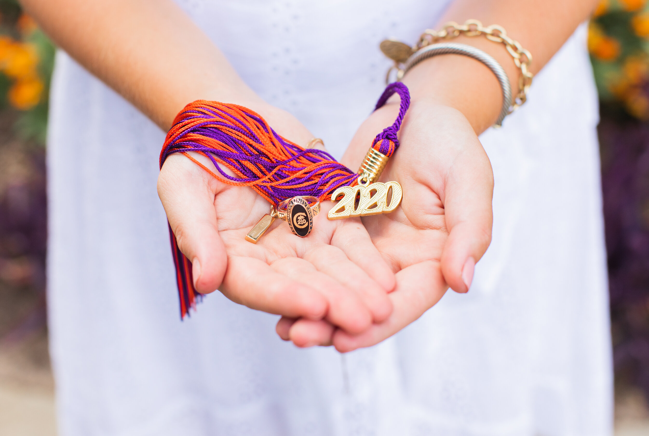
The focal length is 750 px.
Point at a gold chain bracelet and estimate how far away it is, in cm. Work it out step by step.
Pixel: (468, 31)
Endpoints: (381, 43), (530, 61)
Size in pixels = √((530 − 381)² + (61 − 43)²) = 150 px
Real size ≈ 8.6 cm
Distance from the camera = focal length × real size ÷ size in pixels = 750 × 8.6 ÷ 150 = 43.0 cm
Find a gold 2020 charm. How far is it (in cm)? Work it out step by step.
Pixel: (366, 191)
Endpoints: (329, 218), (387, 159)
Size in pixels = √((387 − 329)² + (218 − 159)²) = 83 px
Real size ≈ 4.4 cm
Distance from the camera = focal length × real size ÷ size in pixels = 750 × 4.4 ÷ 83 = 39.8 cm
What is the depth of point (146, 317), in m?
0.49
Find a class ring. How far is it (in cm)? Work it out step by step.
Pixel: (298, 213)
Endpoints: (270, 213), (318, 213)
Size in pixels = 318 − 270 = 48 px
Real size ≈ 2.4 cm
Distance from the camera = focal length × real size ÷ size in pixels = 750 × 2.4 ÷ 48 = 37.5 cm
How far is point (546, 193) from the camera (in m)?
0.51
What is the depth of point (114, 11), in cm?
41.7
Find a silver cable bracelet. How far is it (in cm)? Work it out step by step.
Pixel: (470, 54)
Endpoints: (418, 50), (510, 89)
Size in pixels = √((510 − 418)² + (89 − 50)²) = 100 px
Real size ≈ 5.6 cm
Distance from the camera = focal length × real size ÷ size in pixels = 750 × 5.6 ÷ 100 = 42.0 cm
